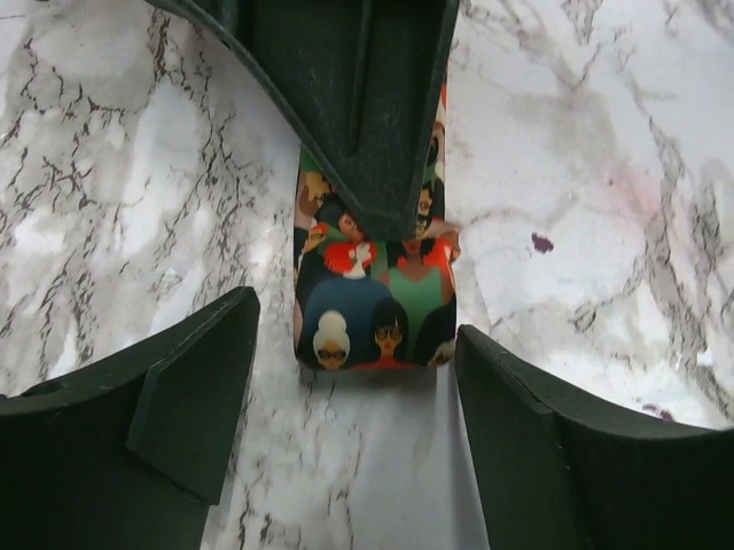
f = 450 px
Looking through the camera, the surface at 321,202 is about 15 cm away.
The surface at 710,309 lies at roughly 18 cm from the camera.
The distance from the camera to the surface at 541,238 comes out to 18 cm.
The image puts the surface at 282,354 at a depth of 15 cm.
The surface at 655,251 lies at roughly 19 cm from the camera.
